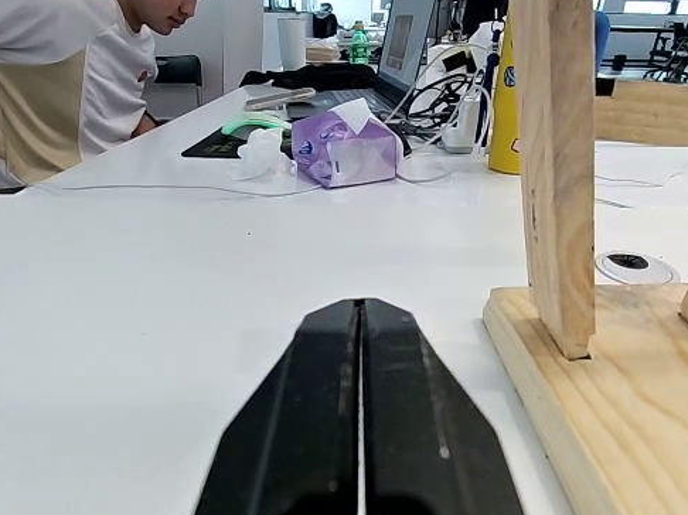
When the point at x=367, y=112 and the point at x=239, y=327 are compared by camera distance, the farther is the point at x=367, y=112.
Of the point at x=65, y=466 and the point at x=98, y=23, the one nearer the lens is the point at x=65, y=466.
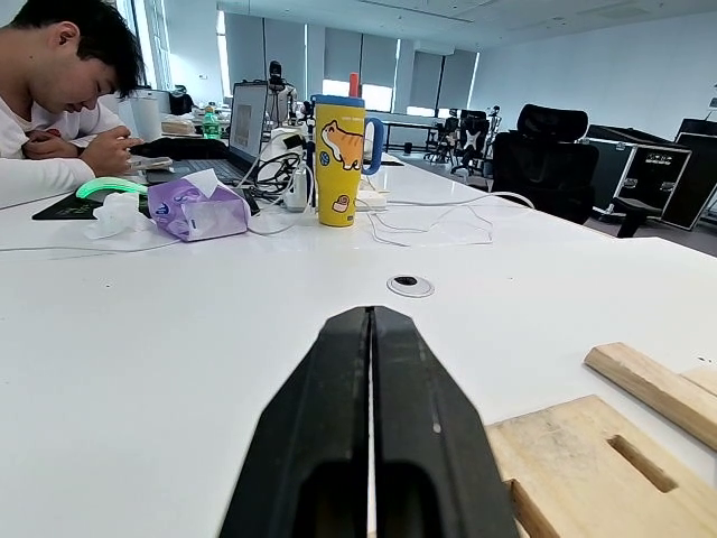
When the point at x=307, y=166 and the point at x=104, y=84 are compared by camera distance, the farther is the point at x=104, y=84.
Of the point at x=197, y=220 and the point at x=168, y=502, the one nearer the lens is the point at x=168, y=502.
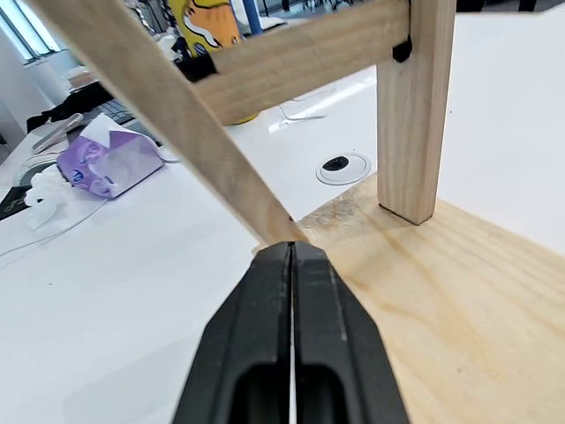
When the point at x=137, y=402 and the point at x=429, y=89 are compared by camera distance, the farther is the point at x=137, y=402.
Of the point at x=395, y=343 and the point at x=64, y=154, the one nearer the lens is the point at x=395, y=343.
